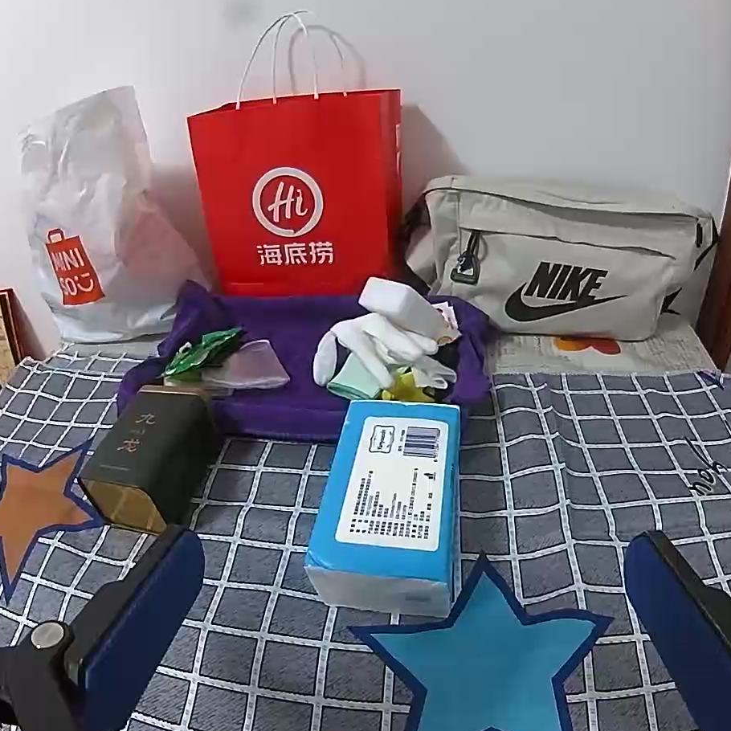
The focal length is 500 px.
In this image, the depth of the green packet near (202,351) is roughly 49.4 centimeters.
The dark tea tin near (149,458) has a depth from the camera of 34.0 centimeters.
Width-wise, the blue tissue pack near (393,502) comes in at 9.2 centimeters.
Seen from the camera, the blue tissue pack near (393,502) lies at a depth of 31.7 centimeters.
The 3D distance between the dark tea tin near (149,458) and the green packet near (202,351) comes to 18.2 centimeters.
